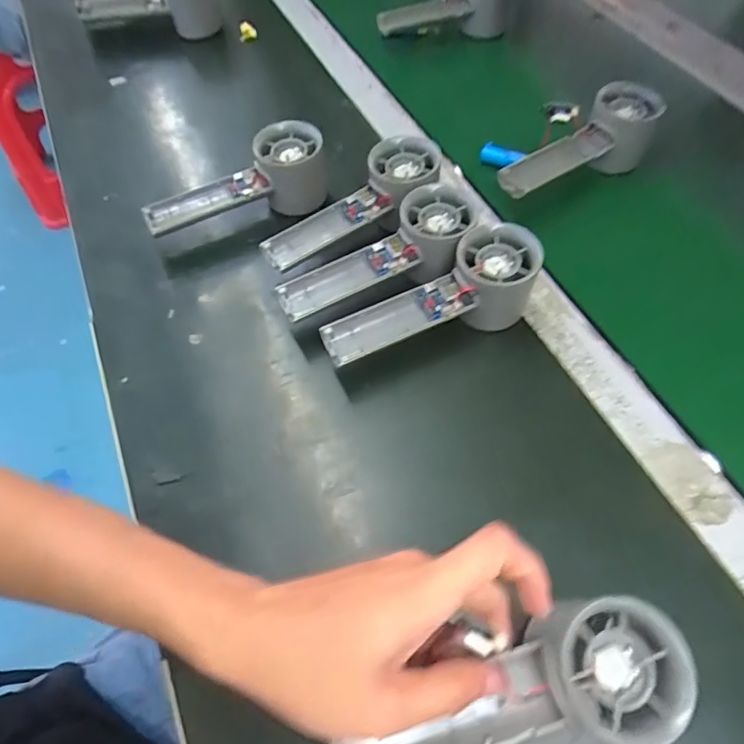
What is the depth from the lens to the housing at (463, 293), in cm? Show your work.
Edge pixels: (334, 367), (535, 236)
True size across the line of sight ≈ 17.2 cm
Size in the image = √((535 - 334)² + (367 - 236)²) = 240 px
Focal length ≈ 510 px
Depth = focal length × true size / size in the image = 510 × 17.2 / 240 = 36.5 cm
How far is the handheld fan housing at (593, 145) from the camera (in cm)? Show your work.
Edge pixels: (514, 198), (651, 88)
True size across the line of sight ≈ 15.8 cm
Size in the image = √((651 - 514)² + (198 - 88)²) = 176 px
Depth = focal length × true size / size in the image = 510 × 15.8 / 176 = 45.8 cm
